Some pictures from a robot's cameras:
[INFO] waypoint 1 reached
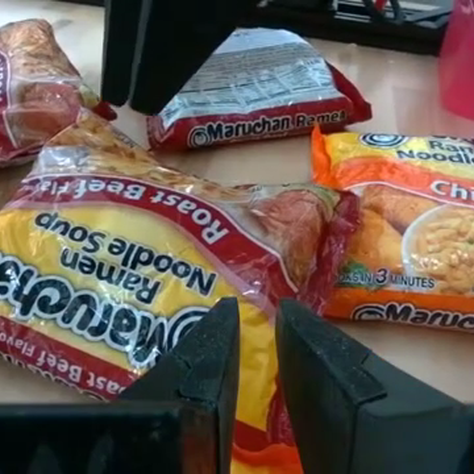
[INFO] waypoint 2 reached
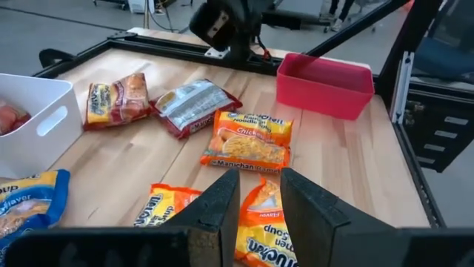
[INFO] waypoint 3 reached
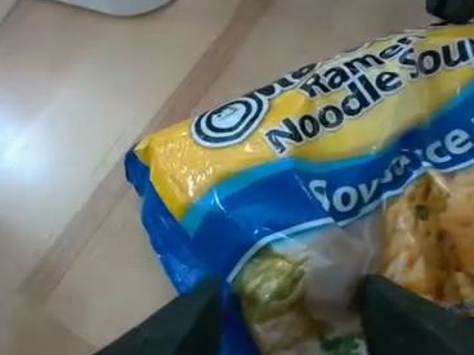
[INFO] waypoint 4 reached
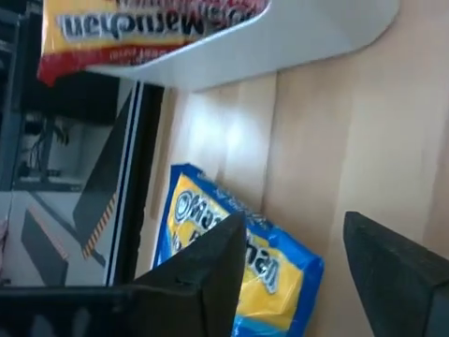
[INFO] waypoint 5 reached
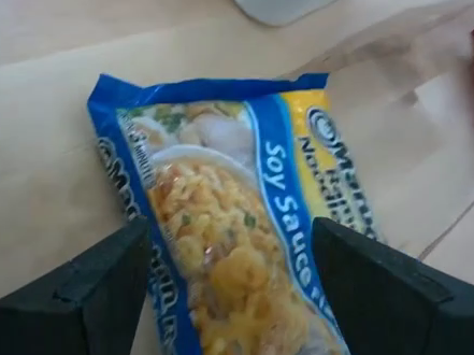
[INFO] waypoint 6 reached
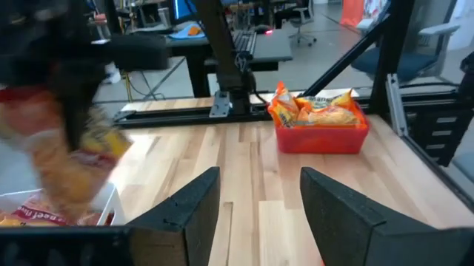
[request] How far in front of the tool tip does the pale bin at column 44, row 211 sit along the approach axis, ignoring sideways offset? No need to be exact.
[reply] 7 in.
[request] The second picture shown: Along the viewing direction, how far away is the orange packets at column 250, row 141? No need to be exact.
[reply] 14 in.
